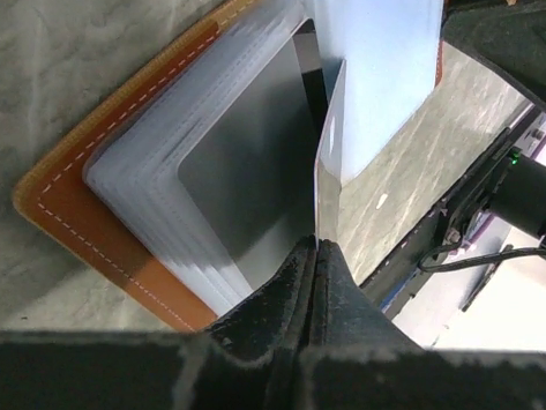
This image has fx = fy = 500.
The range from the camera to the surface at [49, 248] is 4.8 in.
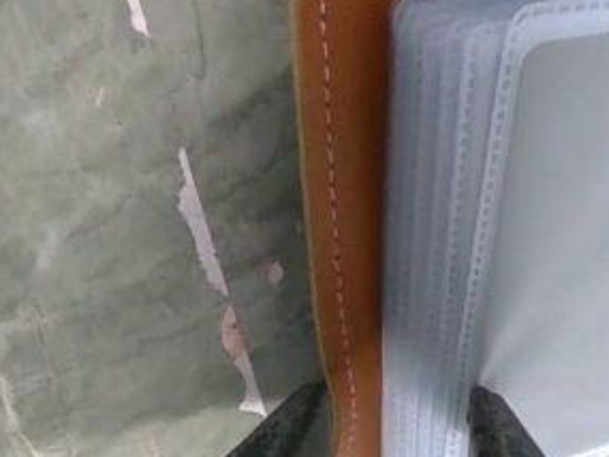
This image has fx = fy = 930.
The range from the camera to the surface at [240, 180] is 5.2 in.
